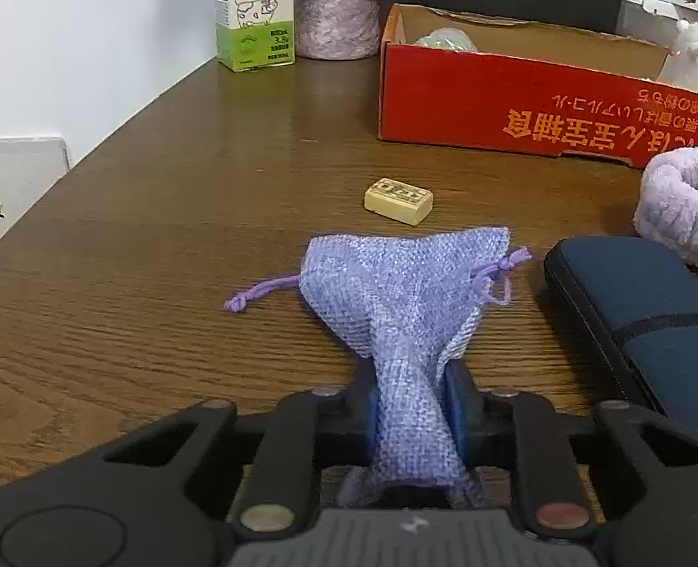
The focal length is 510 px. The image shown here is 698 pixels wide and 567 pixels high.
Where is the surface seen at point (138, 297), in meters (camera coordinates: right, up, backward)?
(-0.095, -0.007, -0.213)

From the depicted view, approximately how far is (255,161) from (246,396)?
188mm

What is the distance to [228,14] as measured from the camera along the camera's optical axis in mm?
451

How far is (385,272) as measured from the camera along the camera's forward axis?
184 millimetres

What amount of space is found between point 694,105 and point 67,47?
2.732ft

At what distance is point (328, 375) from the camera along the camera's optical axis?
0.588ft

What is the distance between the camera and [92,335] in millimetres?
193

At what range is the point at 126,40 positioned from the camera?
639 millimetres

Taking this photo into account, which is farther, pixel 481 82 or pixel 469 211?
pixel 481 82

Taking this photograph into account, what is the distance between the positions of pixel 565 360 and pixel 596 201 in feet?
0.479

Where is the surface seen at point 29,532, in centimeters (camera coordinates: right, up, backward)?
(-4.4, -3.4, -5.2)

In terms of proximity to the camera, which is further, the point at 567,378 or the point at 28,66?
the point at 28,66

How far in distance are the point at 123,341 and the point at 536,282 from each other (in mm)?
182

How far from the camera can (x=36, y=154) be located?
763 mm

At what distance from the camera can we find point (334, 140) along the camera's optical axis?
344 millimetres

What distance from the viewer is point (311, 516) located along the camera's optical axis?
6.4cm

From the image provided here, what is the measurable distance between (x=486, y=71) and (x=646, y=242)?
16.0 centimetres

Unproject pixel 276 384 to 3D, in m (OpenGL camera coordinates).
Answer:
(-0.026, -0.036, -0.177)

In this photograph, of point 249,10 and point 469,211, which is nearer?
point 469,211

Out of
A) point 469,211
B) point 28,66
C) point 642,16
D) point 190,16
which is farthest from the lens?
point 28,66

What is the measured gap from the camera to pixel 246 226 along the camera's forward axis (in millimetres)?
257

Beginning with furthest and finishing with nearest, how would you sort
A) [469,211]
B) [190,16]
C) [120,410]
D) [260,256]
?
[190,16], [469,211], [260,256], [120,410]

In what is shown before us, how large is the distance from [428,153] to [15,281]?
0.266m
